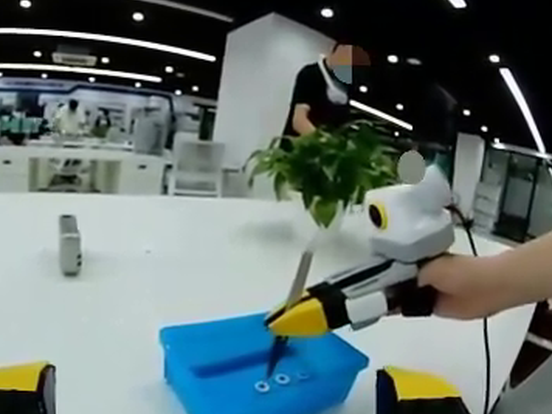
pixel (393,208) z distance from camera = 0.270 m
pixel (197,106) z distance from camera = 5.146 m
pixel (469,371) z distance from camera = 0.348 m
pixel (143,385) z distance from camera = 0.253 m
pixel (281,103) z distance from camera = 3.243 m
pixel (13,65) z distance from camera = 3.710 m
